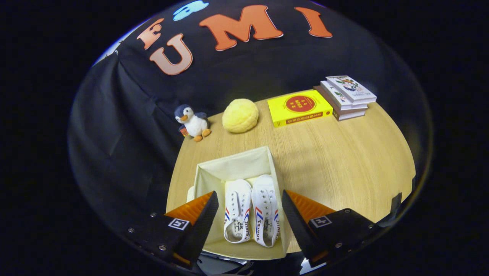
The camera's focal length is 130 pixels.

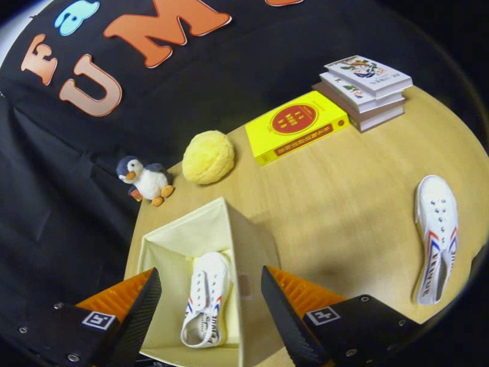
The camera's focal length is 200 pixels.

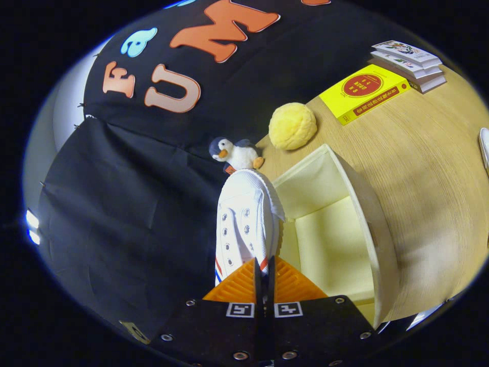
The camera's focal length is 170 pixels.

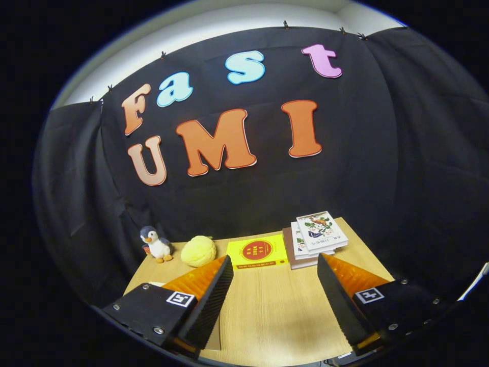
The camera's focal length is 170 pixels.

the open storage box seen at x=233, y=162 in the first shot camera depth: 28.1 cm.
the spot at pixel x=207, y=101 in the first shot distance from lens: 73.9 cm.
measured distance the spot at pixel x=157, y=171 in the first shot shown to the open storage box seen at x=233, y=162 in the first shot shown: 83.8 cm.
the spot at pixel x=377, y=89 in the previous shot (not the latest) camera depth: 24.1 cm.
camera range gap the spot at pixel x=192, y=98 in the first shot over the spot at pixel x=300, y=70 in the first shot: 20.2 cm.
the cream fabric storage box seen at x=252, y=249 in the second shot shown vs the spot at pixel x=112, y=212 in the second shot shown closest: The cream fabric storage box seen at x=252, y=249 in the second shot shown.
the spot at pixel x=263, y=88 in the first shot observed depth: 64.1 cm.
